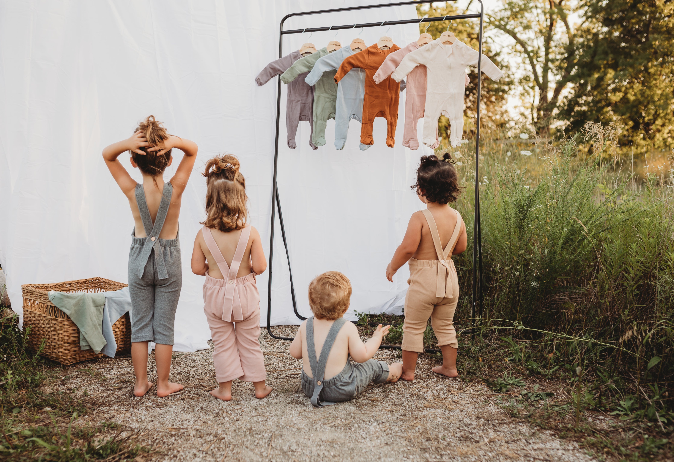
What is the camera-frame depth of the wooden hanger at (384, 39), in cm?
312.1
